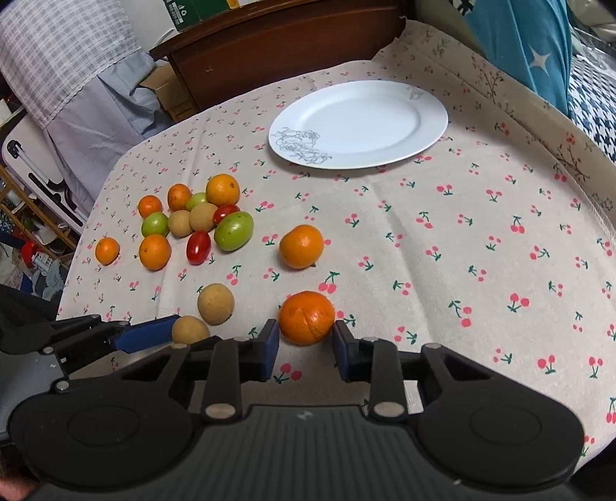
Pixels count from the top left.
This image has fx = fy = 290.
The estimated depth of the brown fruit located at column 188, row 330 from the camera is 7 inches.
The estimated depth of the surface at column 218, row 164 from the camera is 13 inches.
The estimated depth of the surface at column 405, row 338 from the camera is 6 inches.
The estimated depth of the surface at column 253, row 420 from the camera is 2 inches.
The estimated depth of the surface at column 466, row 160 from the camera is 9 inches.
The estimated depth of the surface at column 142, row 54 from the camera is 22 inches.
